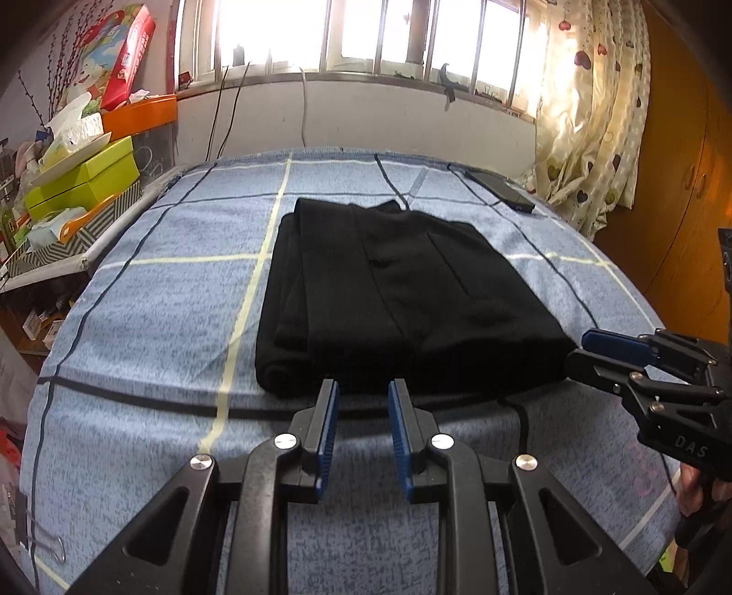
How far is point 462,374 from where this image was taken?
14.9 centimetres

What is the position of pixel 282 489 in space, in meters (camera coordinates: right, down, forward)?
(-0.020, 0.045, 0.061)

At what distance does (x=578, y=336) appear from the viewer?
7.84 inches

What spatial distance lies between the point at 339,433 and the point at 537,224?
0.446 metres

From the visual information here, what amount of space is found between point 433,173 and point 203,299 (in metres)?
0.462

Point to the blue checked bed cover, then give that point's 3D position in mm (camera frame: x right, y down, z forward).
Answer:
(150, 329), at (-154, 11, 164)

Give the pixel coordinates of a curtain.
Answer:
(590, 119)

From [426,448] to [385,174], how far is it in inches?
17.99

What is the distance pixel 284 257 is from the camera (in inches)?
8.53

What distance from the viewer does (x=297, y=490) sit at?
0.063 m

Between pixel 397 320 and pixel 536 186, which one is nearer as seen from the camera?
pixel 397 320

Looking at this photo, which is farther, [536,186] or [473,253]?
[536,186]

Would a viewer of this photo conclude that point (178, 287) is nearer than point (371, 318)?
No

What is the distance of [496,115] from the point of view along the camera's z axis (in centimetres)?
59.7

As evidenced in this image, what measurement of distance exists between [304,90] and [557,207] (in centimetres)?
85.6

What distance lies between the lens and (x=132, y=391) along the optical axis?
12.7 centimetres

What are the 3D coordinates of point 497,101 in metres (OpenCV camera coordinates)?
(0.401, -0.626, 0.575)

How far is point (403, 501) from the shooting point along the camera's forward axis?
0.361ft

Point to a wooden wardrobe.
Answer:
(686, 159)

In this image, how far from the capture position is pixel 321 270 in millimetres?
187
